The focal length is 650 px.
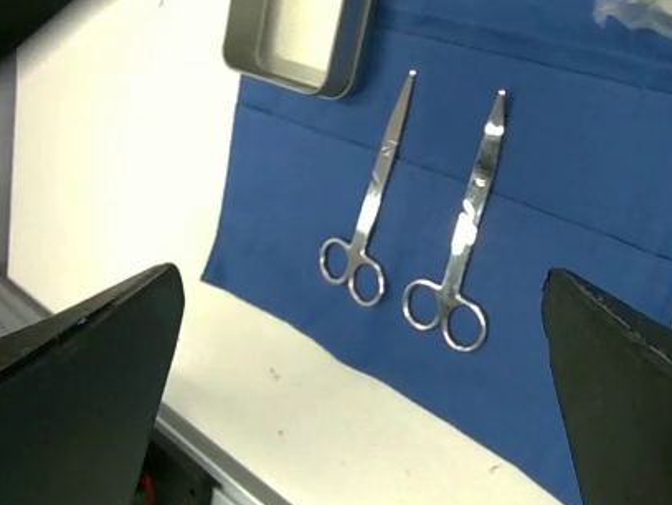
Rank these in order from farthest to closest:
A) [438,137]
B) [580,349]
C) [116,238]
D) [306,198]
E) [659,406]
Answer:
1. [116,238]
2. [306,198]
3. [438,137]
4. [580,349]
5. [659,406]

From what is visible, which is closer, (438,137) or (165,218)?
(438,137)

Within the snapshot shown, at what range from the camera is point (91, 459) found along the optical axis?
0.111 meters

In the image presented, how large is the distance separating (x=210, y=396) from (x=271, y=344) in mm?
88

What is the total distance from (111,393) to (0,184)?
67.8cm

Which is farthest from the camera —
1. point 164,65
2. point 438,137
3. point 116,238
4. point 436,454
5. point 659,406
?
point 116,238

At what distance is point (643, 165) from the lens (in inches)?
10.62

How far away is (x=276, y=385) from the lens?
17.74 inches

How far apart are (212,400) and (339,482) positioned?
0.418 ft

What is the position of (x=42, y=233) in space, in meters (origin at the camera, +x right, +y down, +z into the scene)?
(-0.282, -0.019, 0.641)

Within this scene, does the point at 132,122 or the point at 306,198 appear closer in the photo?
the point at 306,198

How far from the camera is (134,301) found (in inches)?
4.98

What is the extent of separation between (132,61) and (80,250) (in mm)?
185

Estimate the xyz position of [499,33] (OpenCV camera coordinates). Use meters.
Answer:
(0.079, -0.106, 0.304)

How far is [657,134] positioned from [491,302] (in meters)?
0.116

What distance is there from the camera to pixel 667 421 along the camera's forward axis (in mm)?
82

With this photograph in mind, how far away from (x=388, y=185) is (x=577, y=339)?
246 millimetres

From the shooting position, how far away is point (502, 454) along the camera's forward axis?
33.9 cm

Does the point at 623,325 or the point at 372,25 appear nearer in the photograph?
the point at 623,325

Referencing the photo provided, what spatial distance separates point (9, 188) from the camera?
71.7cm

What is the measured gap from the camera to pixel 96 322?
0.364 ft

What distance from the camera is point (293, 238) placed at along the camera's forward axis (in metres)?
0.416

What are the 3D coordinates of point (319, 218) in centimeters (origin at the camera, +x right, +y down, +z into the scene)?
(-1.0, -2.1, 39.9)
